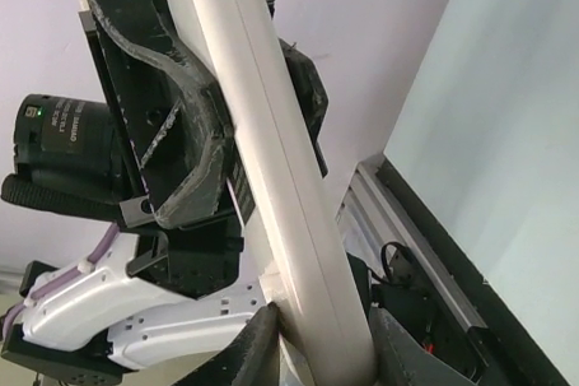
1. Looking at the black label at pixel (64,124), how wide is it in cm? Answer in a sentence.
My estimate is 1.8 centimetres.
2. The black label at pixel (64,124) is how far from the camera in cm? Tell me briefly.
25.1 centimetres from the camera.
